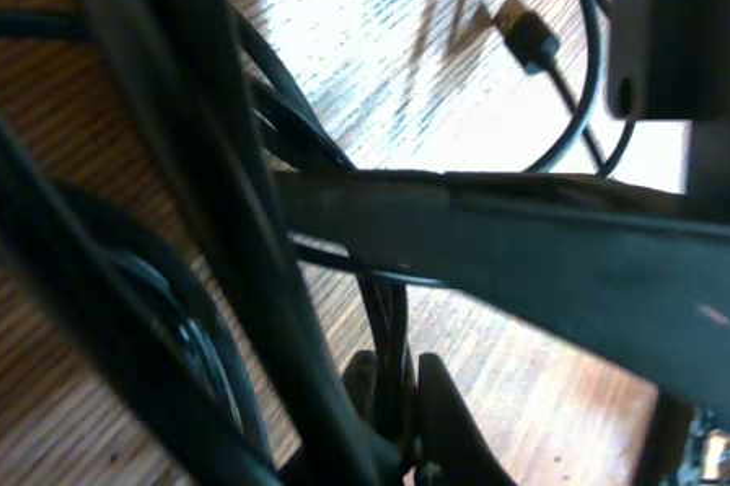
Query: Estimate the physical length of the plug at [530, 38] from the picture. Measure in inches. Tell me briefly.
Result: The true length of the plug at [530, 38], not its pixel size, is 1.1 in.
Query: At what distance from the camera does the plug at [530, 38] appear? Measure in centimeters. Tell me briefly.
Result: The range from the camera to the plug at [530, 38] is 18.7 cm.
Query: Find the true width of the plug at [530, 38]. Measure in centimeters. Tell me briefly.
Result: The plug at [530, 38] is approximately 1.5 cm in width.
